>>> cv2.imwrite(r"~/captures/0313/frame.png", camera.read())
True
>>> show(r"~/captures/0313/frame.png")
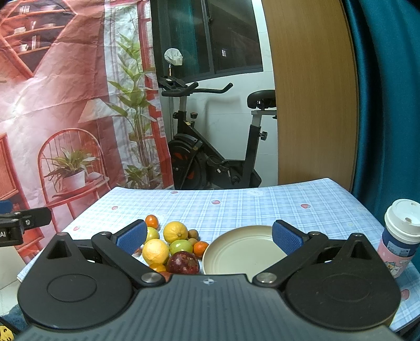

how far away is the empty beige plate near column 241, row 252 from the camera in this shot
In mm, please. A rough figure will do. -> In this image, the depth of the empty beige plate near column 241, row 252 is roughly 381 mm.
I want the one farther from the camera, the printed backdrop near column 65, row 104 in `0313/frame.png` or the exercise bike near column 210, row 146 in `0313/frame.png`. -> Of the printed backdrop near column 65, row 104 in `0313/frame.png` and the exercise bike near column 210, row 146 in `0313/frame.png`, the camera is farther from the exercise bike.
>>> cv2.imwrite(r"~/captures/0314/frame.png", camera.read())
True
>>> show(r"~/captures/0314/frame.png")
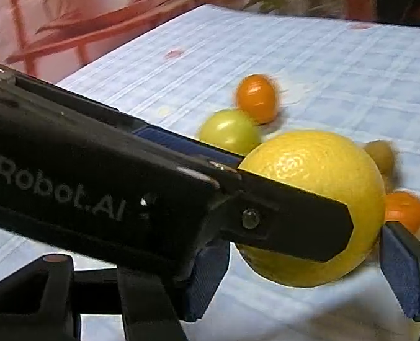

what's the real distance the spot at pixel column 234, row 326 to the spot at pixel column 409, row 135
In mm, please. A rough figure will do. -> Straight-line distance, the spot at pixel column 234, row 326 to the spot at pixel column 409, row 135: 186 mm.
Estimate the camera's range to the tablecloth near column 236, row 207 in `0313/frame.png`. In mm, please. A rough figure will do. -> The tablecloth near column 236, row 207 in `0313/frame.png` appears at a camera distance of 558 mm.
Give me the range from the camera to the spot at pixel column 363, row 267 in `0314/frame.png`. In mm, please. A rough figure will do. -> The camera sees the spot at pixel column 363, row 267 in `0314/frame.png` at a depth of 226 mm.
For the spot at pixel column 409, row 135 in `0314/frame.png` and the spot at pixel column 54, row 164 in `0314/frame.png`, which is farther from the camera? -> As for the spot at pixel column 409, row 135 in `0314/frame.png` and the spot at pixel column 54, row 164 in `0314/frame.png`, the farther away is the spot at pixel column 409, row 135 in `0314/frame.png`.
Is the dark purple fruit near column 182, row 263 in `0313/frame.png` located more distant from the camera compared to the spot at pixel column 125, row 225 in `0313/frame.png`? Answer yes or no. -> No
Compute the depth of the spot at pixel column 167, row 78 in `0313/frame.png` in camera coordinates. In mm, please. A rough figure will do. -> The scene depth at the spot at pixel column 167, row 78 in `0313/frame.png` is 1342 mm.
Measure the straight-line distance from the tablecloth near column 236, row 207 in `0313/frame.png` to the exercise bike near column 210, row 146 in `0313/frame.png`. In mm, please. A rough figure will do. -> The actual distance between the tablecloth near column 236, row 207 in `0313/frame.png` and the exercise bike near column 210, row 146 in `0313/frame.png` is close to 821 mm.
